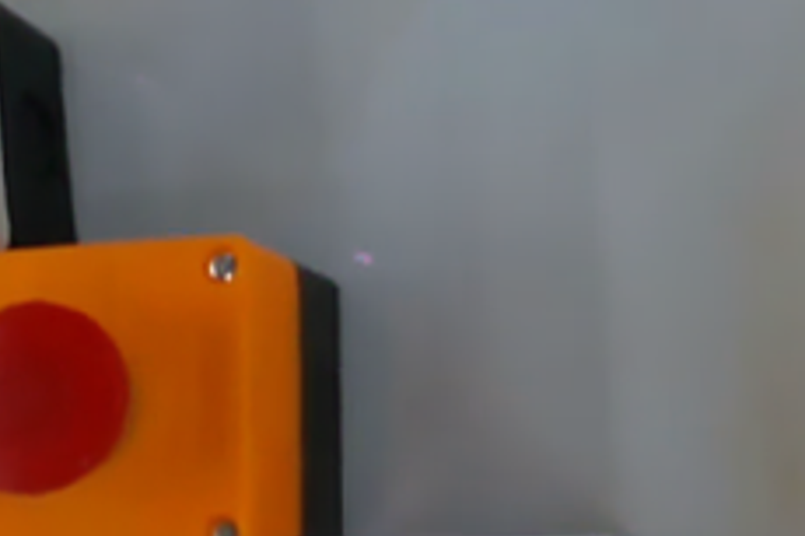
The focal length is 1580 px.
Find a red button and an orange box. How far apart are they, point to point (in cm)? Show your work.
Red button: at (36, 373), depth ~ 32.9 cm
Orange box: at (124, 390), depth ~ 32.9 cm
Gap in the image plane ~ 1.9 cm
Depth gap = 32.9 - 32.9 = 0.0 cm
Total distance = sqrt(gap in the image plane**2 + depth gap**2) = sqrt(1.9**2 + 0.0**2) = 1.9 cm
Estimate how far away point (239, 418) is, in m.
0.343
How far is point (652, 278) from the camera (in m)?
0.400
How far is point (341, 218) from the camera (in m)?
0.415
